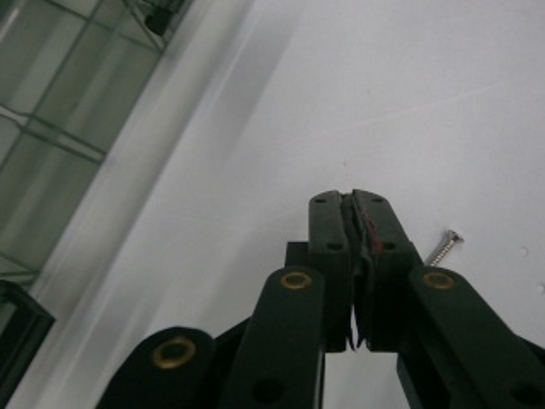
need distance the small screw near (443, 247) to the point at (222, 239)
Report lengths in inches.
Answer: ~3.3 inches
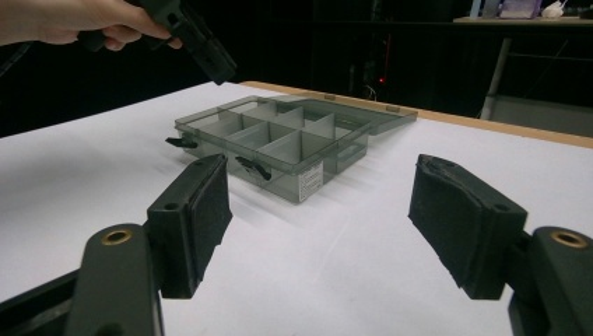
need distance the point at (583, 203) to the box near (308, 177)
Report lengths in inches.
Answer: ~9.3 inches
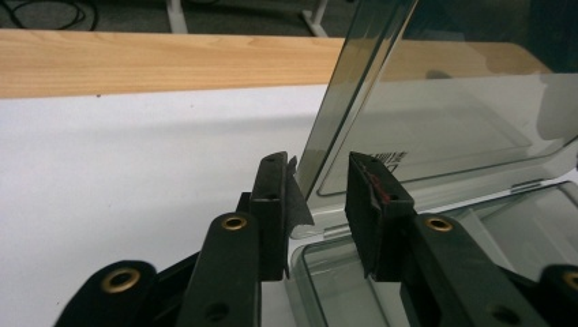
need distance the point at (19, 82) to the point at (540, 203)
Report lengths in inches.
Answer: ~14.1 inches
